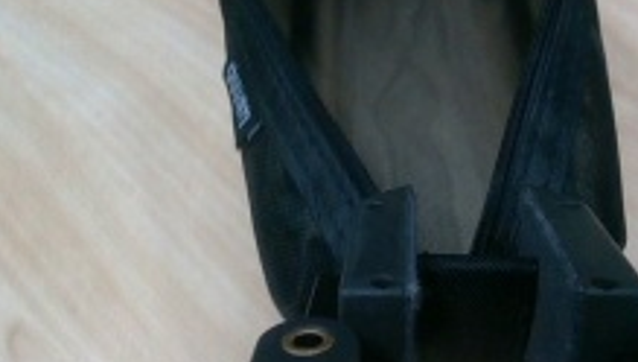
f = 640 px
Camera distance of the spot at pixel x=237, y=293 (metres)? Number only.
0.184
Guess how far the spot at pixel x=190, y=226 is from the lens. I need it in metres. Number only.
0.202
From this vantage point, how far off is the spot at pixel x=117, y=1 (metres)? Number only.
0.279
